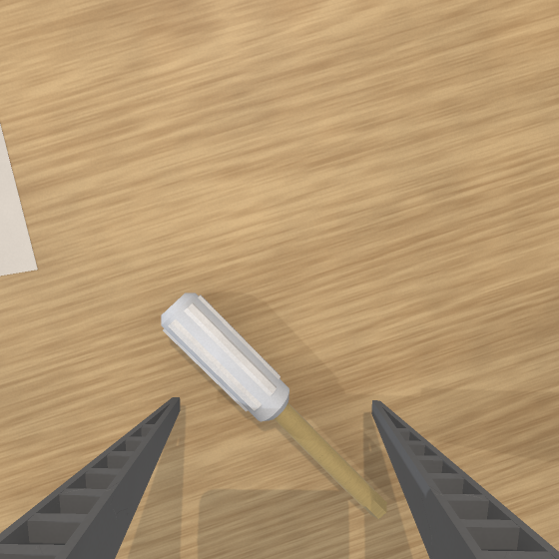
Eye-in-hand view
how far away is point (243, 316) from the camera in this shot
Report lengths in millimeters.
Depth: 172 mm.
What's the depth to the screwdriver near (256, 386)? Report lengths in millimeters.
It's 156 mm away.
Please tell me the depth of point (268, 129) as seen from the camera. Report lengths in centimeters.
Close to 16.2 cm.
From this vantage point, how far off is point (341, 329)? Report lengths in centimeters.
The depth is 17.6 cm.
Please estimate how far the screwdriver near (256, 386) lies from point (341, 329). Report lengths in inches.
Just about 2.0 in.
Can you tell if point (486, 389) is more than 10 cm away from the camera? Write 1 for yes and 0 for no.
1
